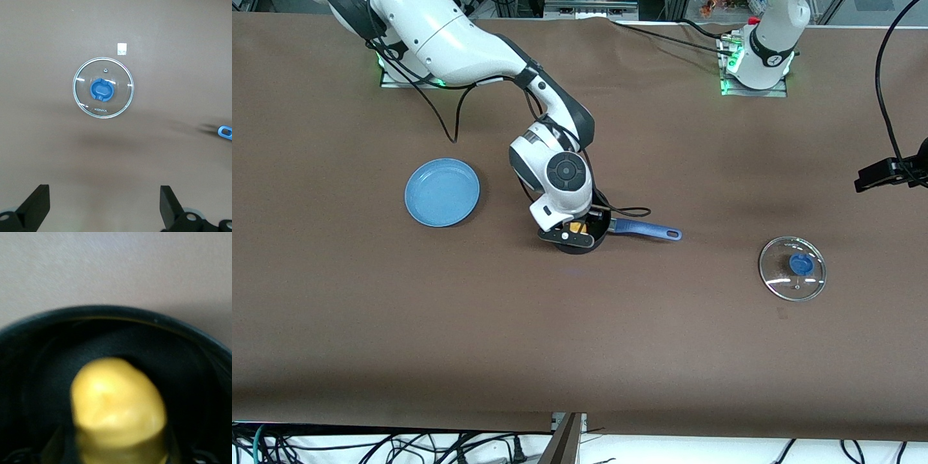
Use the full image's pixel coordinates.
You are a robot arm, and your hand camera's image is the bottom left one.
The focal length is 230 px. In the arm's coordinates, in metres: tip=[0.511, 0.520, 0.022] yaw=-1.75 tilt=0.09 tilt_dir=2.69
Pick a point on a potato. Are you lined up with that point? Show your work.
Potato: pixel (118, 413)
Going straight down, the gripper lands at: (118, 432)
Offset right in the image ≈ 0.003 m
Offset up in the image ≈ 0.027 m
Image right, in the arm's axes = (cos(yaw), sin(yaw)) = (cos(-1.75), sin(-1.75)) = (-0.178, -0.984)
Image up, in the arm's axes = (-sin(yaw), cos(yaw)) = (0.984, -0.178)
Move = offset right · image right + offset up · image up = 0.003 · (-0.178, -0.984) + 0.027 · (0.984, -0.178) = (0.026, -0.008) m
Target = tip + move = (0.511, 0.520) + (0.026, -0.008) = (0.537, 0.512) m
Length of the move = √(0.026² + (-0.008)²) = 0.027 m
Lined up (within 0.02 m)? 0.027 ≥ 0.02, so no
